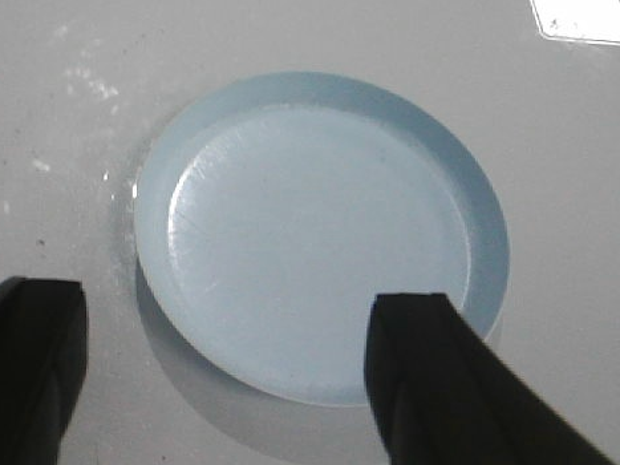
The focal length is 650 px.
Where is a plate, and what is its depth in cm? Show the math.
Position in the image: (300, 194)
Edges: (167, 316), (465, 148)
Span in pixels = √((465 - 167)² + (316 - 148)²) = 342 px
True span ≈ 18.0 cm
Depth = focal length × true span / span in pixels = 650 × 18.0 / 342 = 34.2 cm
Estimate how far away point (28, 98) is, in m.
0.36
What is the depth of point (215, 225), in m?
0.33
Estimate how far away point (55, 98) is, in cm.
36.7
